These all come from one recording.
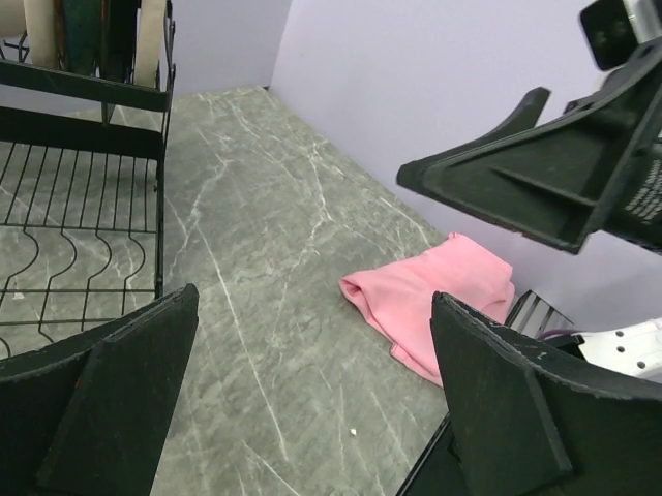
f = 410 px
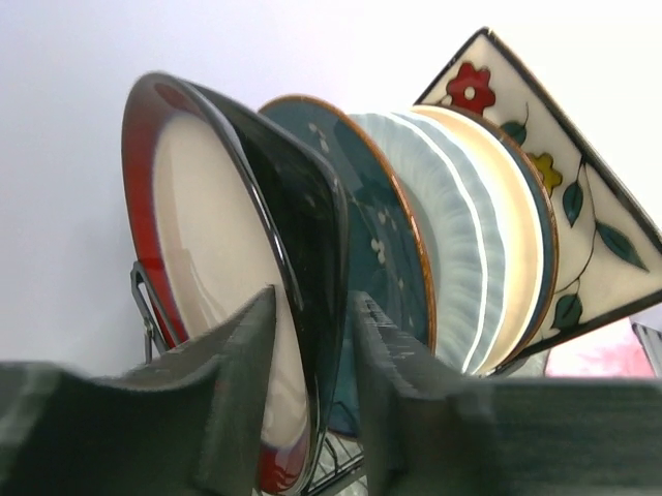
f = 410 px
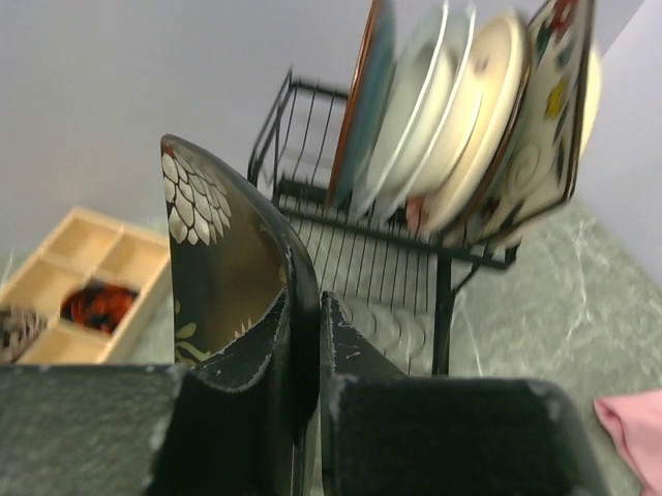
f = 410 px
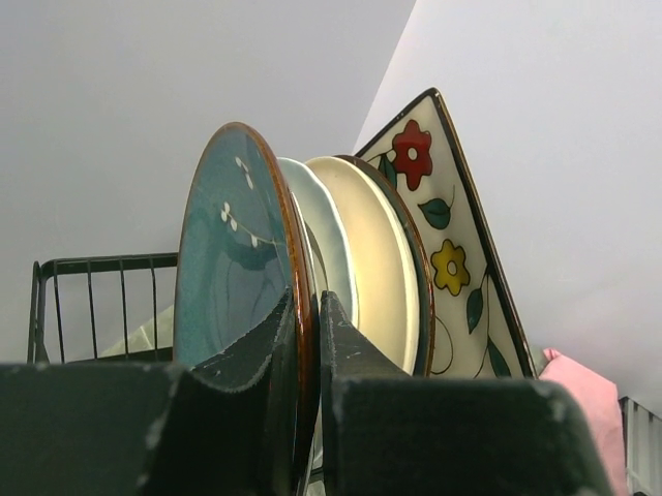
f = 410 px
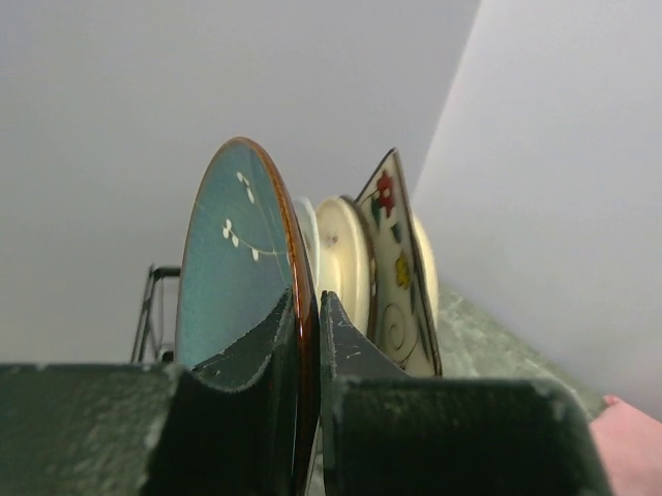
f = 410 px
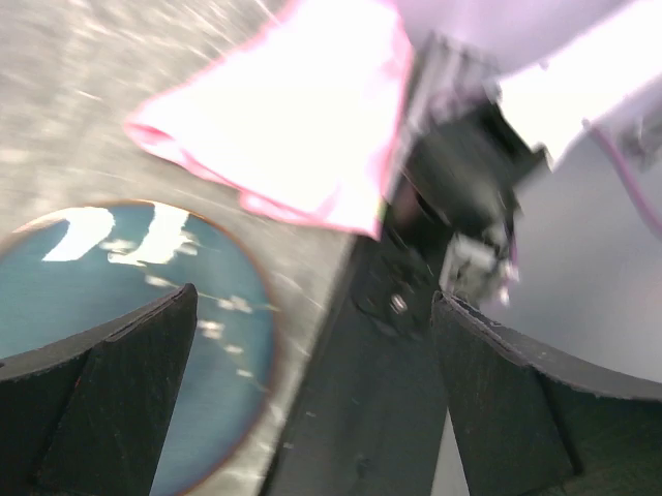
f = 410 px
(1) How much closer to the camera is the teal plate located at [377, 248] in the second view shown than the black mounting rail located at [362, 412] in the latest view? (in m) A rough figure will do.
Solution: 0.11 meters.
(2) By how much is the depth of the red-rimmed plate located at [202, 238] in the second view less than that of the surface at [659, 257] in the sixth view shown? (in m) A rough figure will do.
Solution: 0.21 meters.
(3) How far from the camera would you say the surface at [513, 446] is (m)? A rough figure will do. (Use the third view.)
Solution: 0.03 meters.
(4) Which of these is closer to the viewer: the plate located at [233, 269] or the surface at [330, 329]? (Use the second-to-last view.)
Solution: The surface at [330, 329].
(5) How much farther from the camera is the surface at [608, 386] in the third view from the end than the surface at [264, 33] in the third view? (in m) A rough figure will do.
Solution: 0.23 meters.
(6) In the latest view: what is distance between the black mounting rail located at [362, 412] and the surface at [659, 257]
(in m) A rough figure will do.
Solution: 0.39 meters.
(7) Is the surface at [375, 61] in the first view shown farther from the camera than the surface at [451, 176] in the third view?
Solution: Yes.
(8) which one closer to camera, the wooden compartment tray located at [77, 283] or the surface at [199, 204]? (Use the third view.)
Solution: The surface at [199, 204].
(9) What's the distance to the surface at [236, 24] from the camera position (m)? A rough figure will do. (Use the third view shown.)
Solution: 0.46 meters.
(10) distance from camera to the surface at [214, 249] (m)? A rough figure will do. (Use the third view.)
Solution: 0.17 meters.
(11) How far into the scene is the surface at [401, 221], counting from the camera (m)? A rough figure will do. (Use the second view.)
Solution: 0.18 meters.
